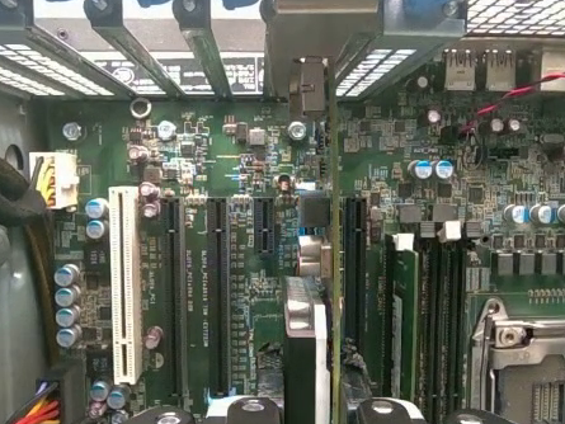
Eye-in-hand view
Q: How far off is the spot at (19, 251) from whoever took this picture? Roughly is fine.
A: Roughly 21 centimetres
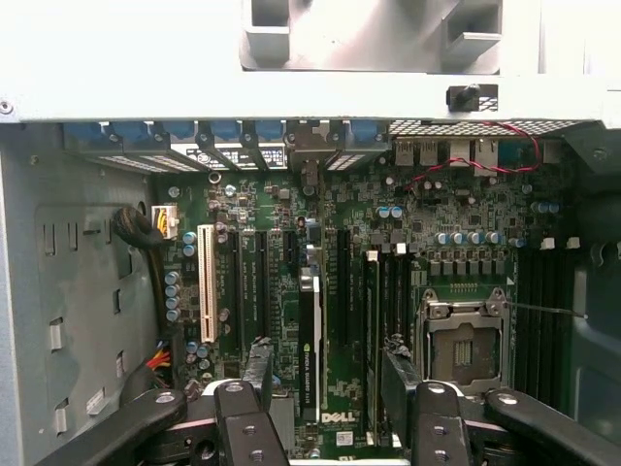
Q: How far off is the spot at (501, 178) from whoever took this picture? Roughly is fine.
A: Roughly 29 centimetres
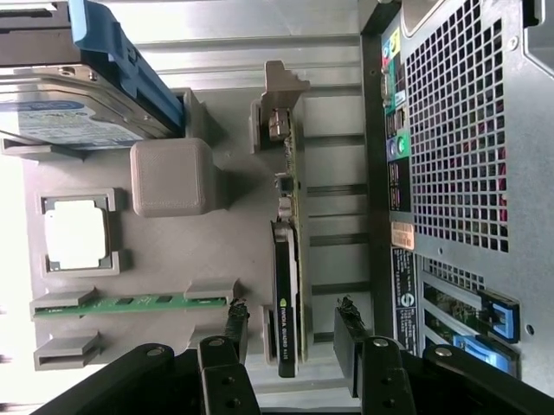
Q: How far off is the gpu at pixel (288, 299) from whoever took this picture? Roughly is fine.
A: Roughly 19 centimetres
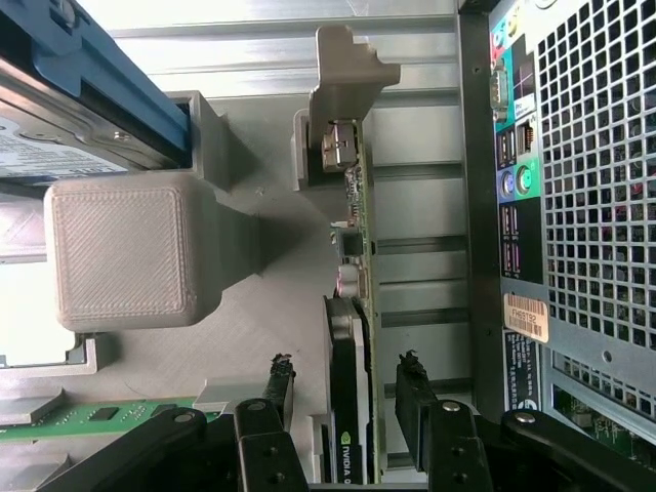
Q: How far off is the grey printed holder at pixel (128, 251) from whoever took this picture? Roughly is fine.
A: Roughly 7 centimetres
